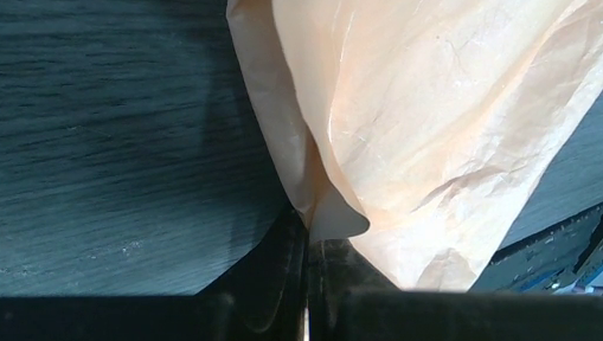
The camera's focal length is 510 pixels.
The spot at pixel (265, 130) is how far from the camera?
Looks like 4.4 in.
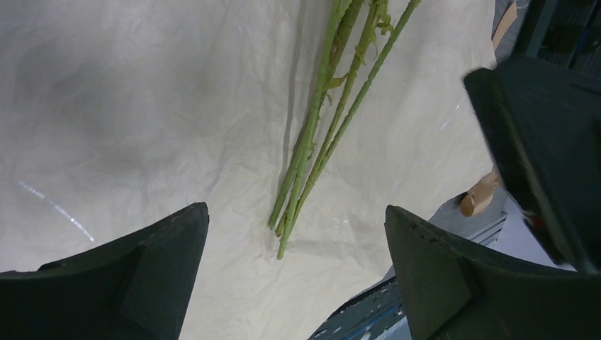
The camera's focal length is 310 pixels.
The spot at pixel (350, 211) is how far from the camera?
Looks like 11.9 in.
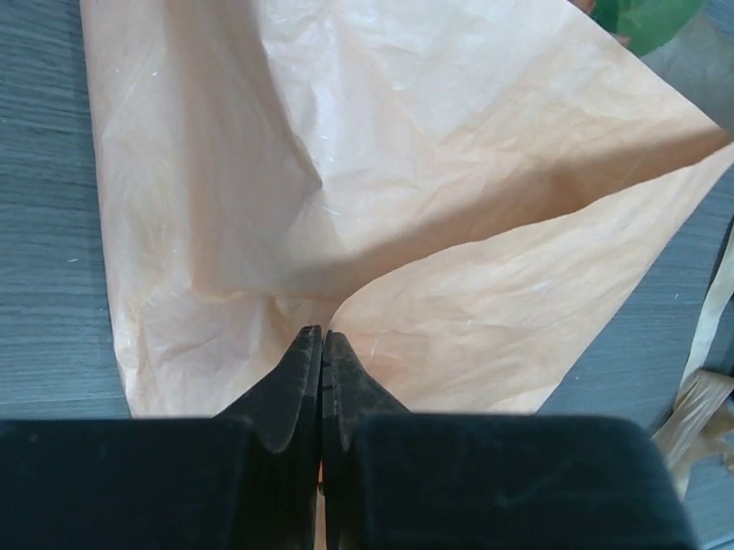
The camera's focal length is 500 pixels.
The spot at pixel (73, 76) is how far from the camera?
Looks like 6.1 in.
